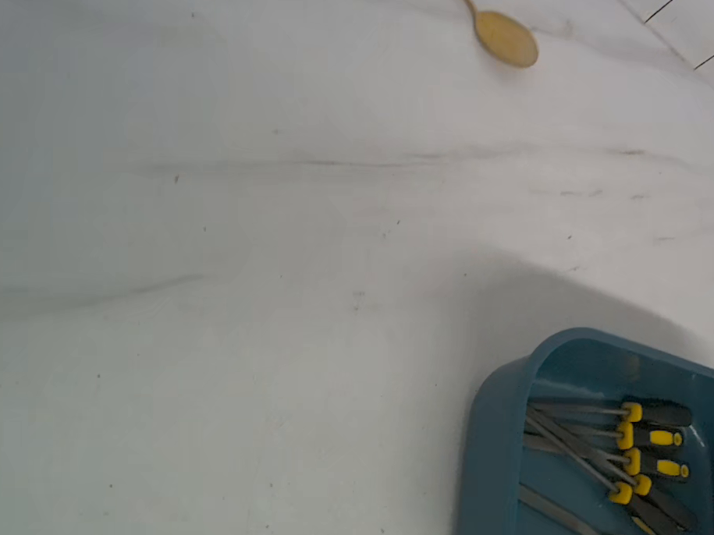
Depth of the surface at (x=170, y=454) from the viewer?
0.238 metres.

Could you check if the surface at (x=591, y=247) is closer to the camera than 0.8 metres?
Yes.

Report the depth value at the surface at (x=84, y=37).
0.273 metres.

